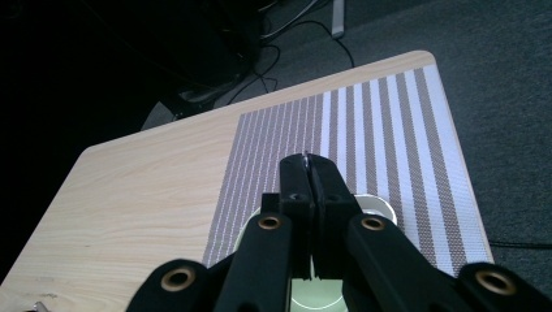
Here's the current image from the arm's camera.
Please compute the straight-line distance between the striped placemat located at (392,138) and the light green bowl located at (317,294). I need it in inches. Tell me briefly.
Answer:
Just about 7.6 inches.
